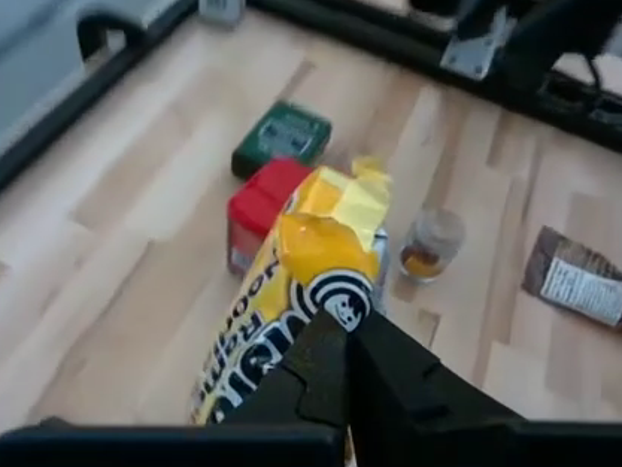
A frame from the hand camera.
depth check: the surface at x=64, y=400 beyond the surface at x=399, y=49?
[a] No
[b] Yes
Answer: a
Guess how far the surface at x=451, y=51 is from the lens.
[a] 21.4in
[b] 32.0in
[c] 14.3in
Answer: a
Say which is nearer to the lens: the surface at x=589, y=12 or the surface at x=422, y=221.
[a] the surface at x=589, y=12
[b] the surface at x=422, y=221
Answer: a
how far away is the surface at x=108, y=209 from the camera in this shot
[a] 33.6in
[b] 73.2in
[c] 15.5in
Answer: c
